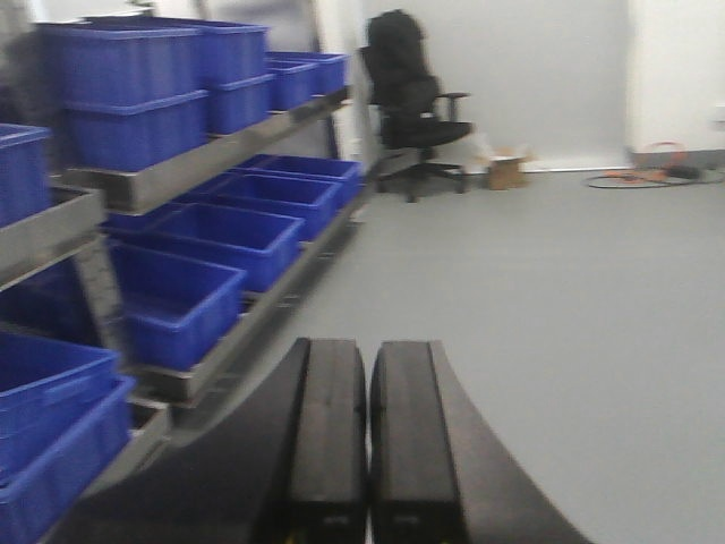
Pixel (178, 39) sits 1.38 m from the camera.
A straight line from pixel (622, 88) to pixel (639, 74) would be 0.20 m long.
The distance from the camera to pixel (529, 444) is 1.46 m.
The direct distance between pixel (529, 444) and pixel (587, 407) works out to 0.23 m.
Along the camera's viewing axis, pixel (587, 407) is 1.56 m out.
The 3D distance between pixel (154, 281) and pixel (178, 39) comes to 0.81 m.
